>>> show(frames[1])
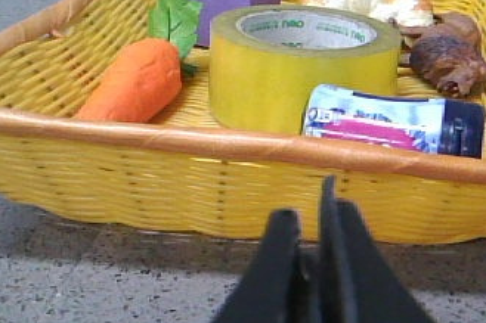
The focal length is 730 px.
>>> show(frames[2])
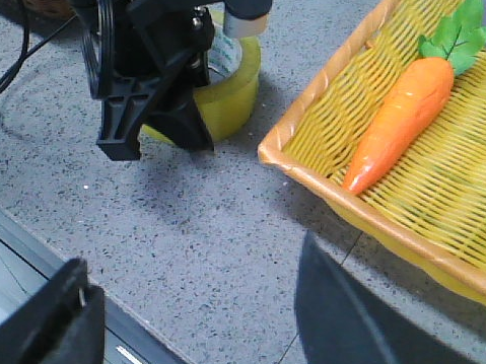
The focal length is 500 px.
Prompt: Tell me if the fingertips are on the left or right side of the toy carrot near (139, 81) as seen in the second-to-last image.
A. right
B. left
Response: A.

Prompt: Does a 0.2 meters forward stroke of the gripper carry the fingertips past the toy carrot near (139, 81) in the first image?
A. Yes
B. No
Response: B.

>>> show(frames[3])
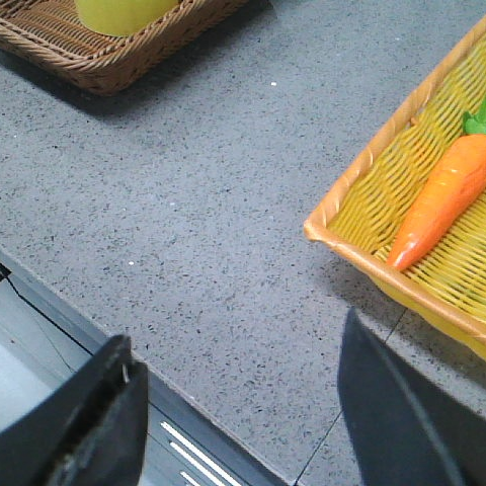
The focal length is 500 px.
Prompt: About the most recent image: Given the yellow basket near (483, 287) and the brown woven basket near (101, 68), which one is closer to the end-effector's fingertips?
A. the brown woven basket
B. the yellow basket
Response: B.

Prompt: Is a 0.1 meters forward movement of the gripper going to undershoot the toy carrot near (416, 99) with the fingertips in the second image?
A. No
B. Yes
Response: B.

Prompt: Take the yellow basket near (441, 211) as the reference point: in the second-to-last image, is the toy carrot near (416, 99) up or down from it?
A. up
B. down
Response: A.

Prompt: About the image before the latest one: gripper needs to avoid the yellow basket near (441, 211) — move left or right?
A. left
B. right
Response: A.

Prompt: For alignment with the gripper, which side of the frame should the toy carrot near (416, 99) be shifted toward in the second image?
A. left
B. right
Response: A.

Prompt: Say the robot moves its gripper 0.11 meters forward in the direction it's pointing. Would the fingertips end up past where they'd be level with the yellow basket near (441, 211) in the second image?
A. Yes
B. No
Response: B.

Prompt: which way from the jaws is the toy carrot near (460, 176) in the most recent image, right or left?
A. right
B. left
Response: A.

